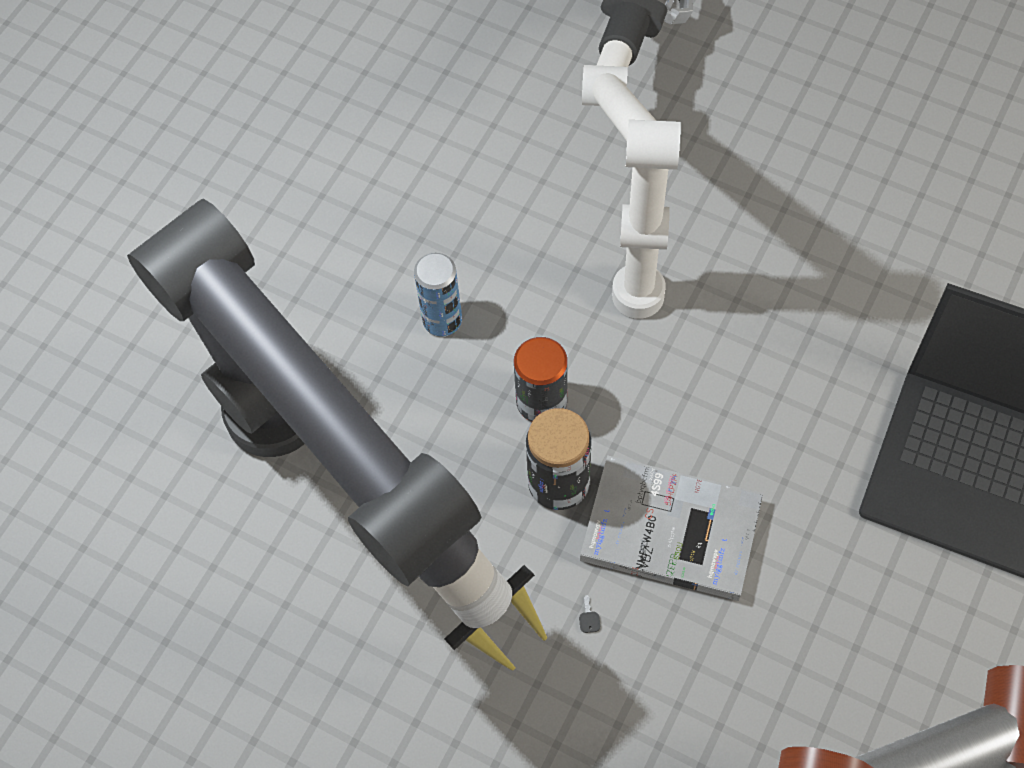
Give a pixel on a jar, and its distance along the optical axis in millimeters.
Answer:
[558, 459], 1721 millimeters

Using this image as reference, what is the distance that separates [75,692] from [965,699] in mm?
1050

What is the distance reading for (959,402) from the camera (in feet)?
6.185

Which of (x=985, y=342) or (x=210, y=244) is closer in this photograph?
(x=210, y=244)

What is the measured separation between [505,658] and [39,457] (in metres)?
0.681

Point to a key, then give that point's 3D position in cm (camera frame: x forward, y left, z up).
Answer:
(589, 618), at (178.5, -9.3, -28.2)

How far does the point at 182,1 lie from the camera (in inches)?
87.66

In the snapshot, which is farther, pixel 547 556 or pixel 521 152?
pixel 521 152

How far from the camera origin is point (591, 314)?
197.2 cm

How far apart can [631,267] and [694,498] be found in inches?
11.92

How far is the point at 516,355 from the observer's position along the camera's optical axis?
1812mm

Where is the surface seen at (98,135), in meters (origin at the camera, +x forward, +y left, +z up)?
(2.123, 0.591, 0.355)

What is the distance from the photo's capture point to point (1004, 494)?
1830 millimetres

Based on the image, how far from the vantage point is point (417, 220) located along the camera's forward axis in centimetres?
204.4

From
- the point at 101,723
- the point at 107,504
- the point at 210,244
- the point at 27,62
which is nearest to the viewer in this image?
the point at 210,244

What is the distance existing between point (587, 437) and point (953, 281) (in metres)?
0.591

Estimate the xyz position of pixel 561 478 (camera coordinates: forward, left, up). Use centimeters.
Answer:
(175.3, -5.8, -11.2)

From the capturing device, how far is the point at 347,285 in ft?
6.569

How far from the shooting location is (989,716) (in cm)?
143.4
